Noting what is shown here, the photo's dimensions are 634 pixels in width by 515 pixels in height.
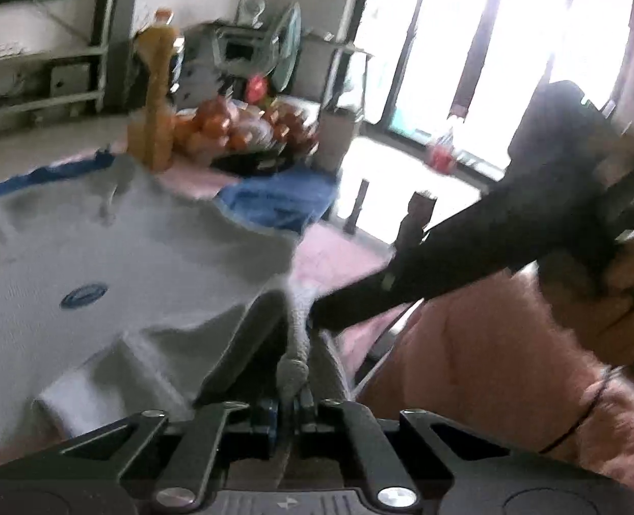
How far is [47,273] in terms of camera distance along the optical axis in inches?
13.22

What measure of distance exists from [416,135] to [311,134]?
7.321 feet

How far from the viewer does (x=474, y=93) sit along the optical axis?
2.395 m

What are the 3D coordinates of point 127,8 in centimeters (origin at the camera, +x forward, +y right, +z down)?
(187.2, -118.3, -167.3)

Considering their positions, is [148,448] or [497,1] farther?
[497,1]

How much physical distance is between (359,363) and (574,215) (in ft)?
0.853

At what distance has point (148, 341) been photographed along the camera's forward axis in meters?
0.298

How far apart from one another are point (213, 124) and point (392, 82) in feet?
8.170

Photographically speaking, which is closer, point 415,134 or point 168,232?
point 168,232

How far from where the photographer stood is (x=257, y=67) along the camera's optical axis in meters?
2.128

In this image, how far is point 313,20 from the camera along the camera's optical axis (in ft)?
8.903

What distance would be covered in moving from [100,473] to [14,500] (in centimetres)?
1.9

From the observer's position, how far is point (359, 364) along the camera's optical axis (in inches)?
14.05

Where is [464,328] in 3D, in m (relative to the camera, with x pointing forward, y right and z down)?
(0.313, 0.129, 0.059)

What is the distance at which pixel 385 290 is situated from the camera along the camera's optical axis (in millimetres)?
160

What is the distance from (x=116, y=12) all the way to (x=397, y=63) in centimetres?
203.9

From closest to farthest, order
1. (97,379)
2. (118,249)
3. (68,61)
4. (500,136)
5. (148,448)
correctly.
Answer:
1. (148,448)
2. (97,379)
3. (118,249)
4. (68,61)
5. (500,136)

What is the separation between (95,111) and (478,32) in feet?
8.765

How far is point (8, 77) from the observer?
1576mm

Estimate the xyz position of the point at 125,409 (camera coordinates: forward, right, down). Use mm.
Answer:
(227, -134, 104)

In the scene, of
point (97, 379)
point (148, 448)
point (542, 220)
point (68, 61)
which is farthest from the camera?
point (68, 61)

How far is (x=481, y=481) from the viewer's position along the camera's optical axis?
0.056 metres

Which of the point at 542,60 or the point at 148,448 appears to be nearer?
the point at 148,448
